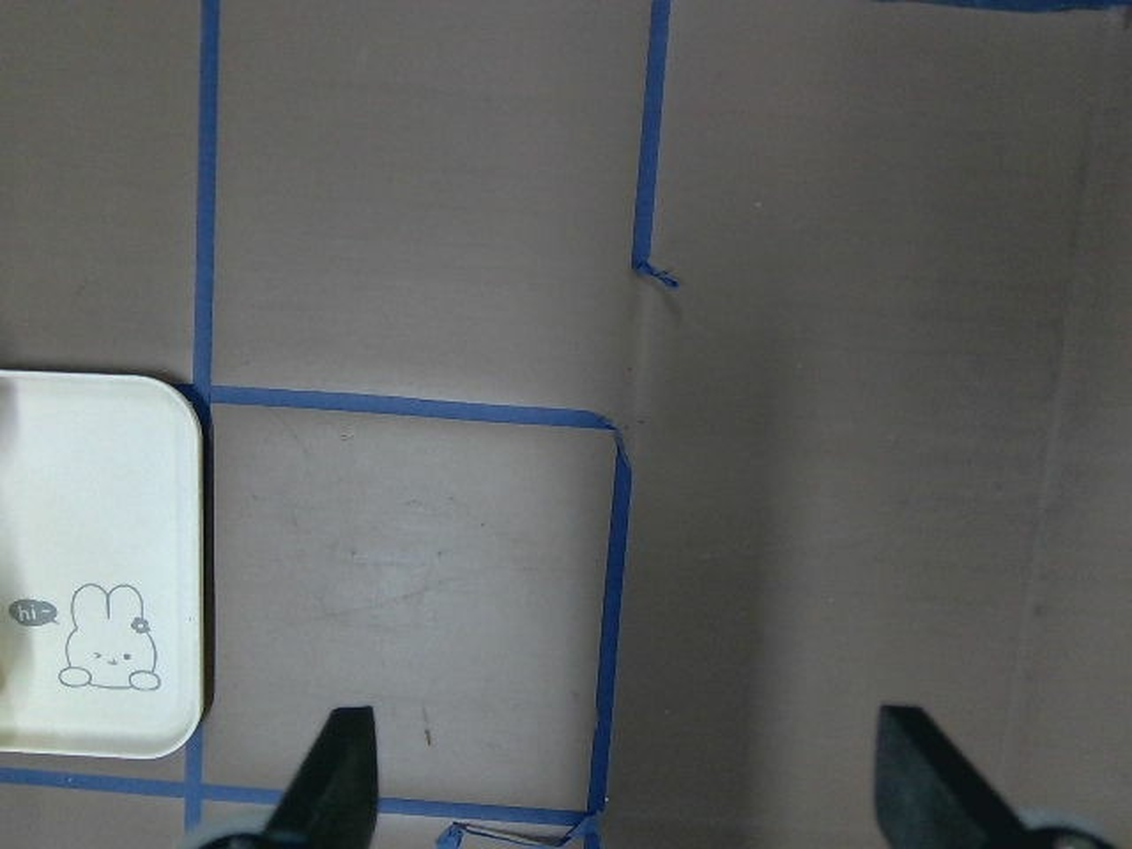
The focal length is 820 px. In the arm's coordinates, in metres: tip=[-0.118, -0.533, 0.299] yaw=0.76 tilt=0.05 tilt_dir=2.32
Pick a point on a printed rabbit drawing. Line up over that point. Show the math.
Printed rabbit drawing: at (112, 653)
Where the gripper would land: (596, 493)
Offset right in the image ≈ -0.286 m
Offset up in the image ≈ -0.089 m
Image right, in the arm's axes = (cos(yaw), sin(yaw)) = (cos(0.76), sin(0.76)) = (0.725, 0.689)
Image up, in the arm's axes = (-sin(yaw), cos(yaw)) = (-0.689, 0.725)
Move = offset right × image right + offset up × image up = -0.286 × (0.725, 0.689) + (-0.089) × (-0.689, 0.725) = (-0.146, -0.262) m
Goal = tip + move = (-0.118, -0.533) + (-0.146, -0.262) = (-0.264, -0.795) m
Distance to move = √((-0.146)² + (-0.262)²) = 0.300 m
Lined up already (within 0.02 m)? 0.300 ≥ 0.02, so no
